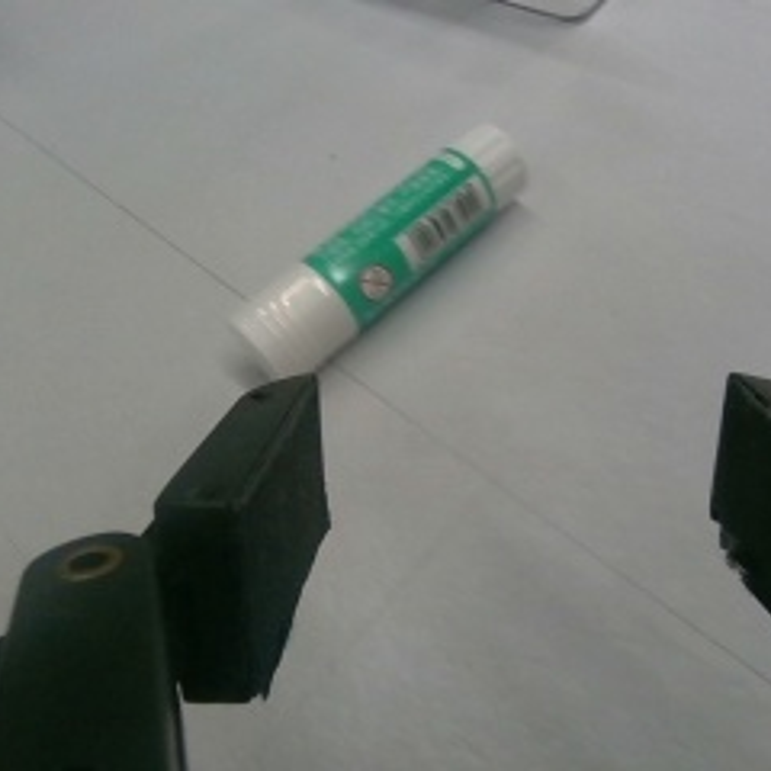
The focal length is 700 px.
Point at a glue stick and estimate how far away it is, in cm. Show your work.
Pixel: (332, 297)
Endpoints: (256, 355), (517, 151)
Size in pixels = √((517 - 256)² + (355 - 151)²) = 331 px
Actual size ≈ 9.5 cm
Distance = focal length · actual size / size in pixels = 700 · 9.5 / 331 = 20.1 cm
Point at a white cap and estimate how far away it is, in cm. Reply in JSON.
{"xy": [486, 146], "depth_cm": 20.2}
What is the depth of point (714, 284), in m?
0.194
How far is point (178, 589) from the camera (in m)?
0.069
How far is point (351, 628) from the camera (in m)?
0.160
